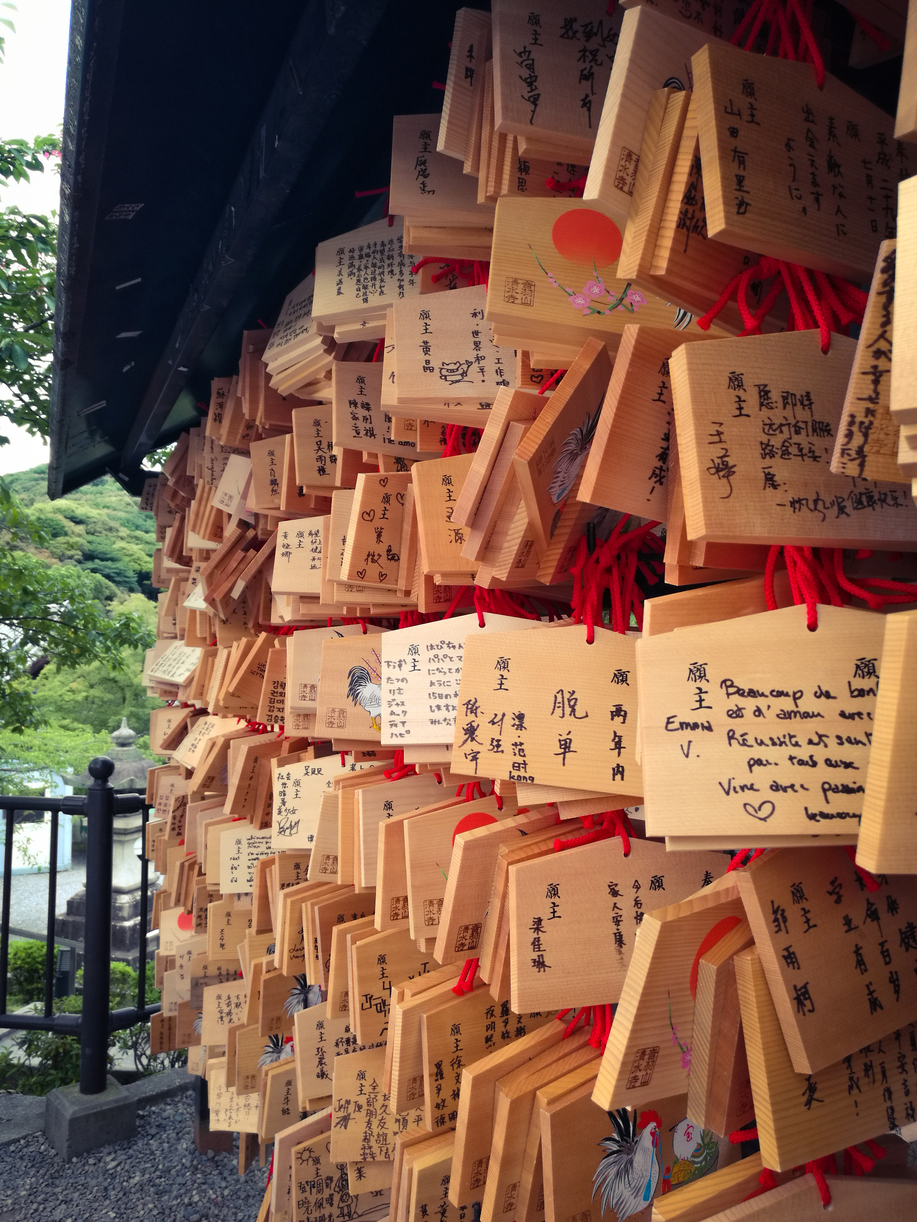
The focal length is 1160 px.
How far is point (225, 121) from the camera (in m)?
1.893
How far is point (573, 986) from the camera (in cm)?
127.3
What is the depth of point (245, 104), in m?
1.842
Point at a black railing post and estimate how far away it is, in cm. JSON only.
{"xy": [97, 929], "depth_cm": 383.1}
